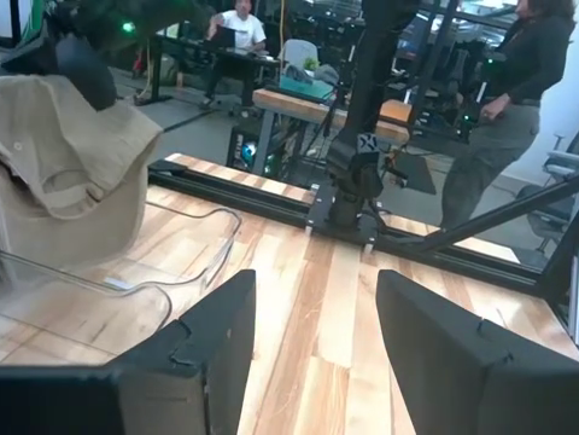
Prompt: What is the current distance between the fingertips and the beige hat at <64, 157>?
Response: 40.8 cm

